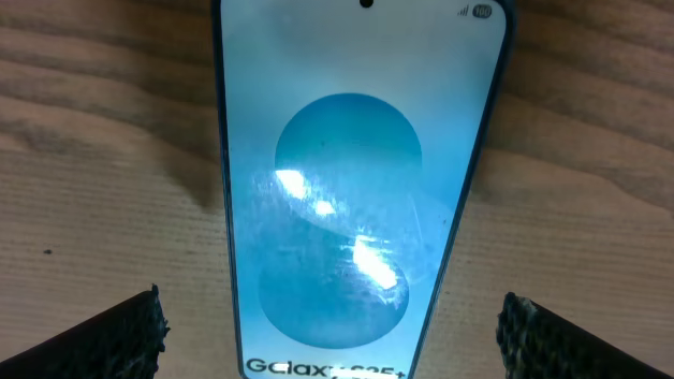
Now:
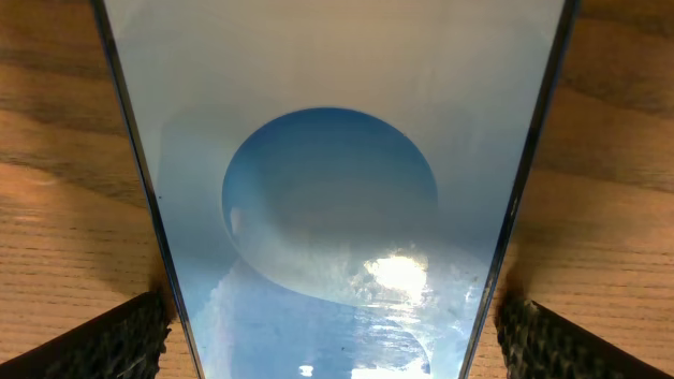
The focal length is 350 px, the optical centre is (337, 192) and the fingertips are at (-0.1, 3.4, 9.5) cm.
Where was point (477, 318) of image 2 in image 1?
[444, 252]
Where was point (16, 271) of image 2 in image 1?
[102, 205]
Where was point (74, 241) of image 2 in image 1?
[152, 183]
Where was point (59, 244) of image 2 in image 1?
[140, 185]
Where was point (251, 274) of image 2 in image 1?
[287, 211]
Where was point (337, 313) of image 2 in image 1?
[345, 244]
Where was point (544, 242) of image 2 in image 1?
[492, 201]
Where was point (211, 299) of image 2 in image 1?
[255, 229]
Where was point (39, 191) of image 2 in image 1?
[134, 143]
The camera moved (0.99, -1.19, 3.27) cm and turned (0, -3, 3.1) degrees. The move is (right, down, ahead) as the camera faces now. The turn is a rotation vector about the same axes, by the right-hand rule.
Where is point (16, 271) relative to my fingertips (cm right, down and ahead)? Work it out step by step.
Same point in image 1: (102, 205)
Lens distortion: small
With the camera's turn undone = (102, 205) rotated by (0, 3, -3.1) degrees = (129, 216)
Shift in x = 129 - 16 = 113 px
Pixels from centre = 129 - 337 = -208 px
Depth = (focal length · move right - pixels from centre · move ahead) / shift = (350 · 0.99 - (-208) · 3.27) / 113 = (346.5 - (-680.16)) / 113 = 1026.66 / 113 = 9.1 cm
Right of the camera = (x - centre x) · depth / focal length = (16 - 337) · 9.1 / 350 = -8.3 cm
Down from the camera = (y - centre y) · depth / focal length = (271 - 192) · 9.1 / 350 = 2.1 cm
Offset = (right, down, depth) - fingertips = (-8.3, 2.1, 9.1) - (-0.1, 3.4, 9.5) = (-8.2, -1.3, -0.4) cm
Is that point where the fingertips would close? no
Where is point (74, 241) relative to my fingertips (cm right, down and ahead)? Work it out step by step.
Same point in image 1: (152, 183)
Lens distortion: small
With the camera's turn undone = (152, 183) rotated by (0, 3, -3.1) degrees = (175, 193)
Shift in x = 175 - 74 = 101 px
Pixels from centre = 175 - 337 = -162 px
Depth = (focal length · move right - pixels from centre · move ahead) / shift = (350 · 0.99 - (-162) · 3.27) / 101 = (346.5 - (-529.74)) / 101 = 876.24 / 101 = 8.7 cm
Right of the camera = (x - centre x) · depth / focal length = (74 - 337) · 8.7 / 350 = -6.5 cm
Down from the camera = (y - centre y) · depth / focal length = (241 - 192) · 8.7 / 350 = 1.2 cm
Offset = (right, down, depth) - fingertips = (-6.5, 1.2, 8.7) - (-0.1, 3.4, 9.5) = (-6.4, -2.2, -0.8) cm
Is that point where the fingertips would close? no
